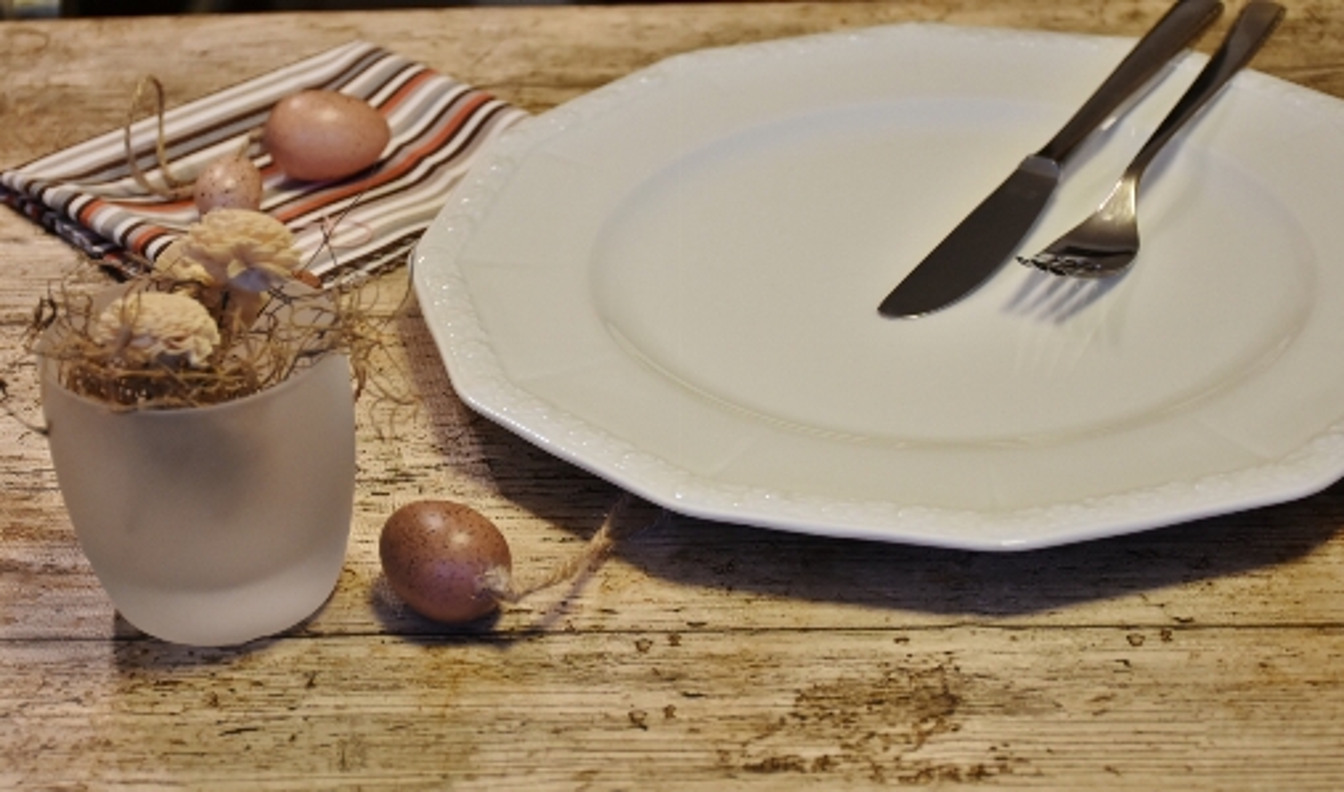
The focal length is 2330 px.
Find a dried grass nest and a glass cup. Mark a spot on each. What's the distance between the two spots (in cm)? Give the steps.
Dried grass nest: at (205, 321), depth: about 49.3 cm
Glass cup: at (213, 504), depth: about 51.2 cm
Difference in the image plane: about 4.0 cm
Depth difference = 51.2 - 49.3 = 1.9 cm
Straight-line distance = sqrt(difference in the image plane^2 + depth difference^2) = sqrt(4.0^2 + 1.9^2) = 4.4 cm
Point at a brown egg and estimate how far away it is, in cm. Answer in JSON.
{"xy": [444, 560], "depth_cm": 53.6}
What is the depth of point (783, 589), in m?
0.56
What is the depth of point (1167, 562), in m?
0.56
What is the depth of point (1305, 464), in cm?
55.6
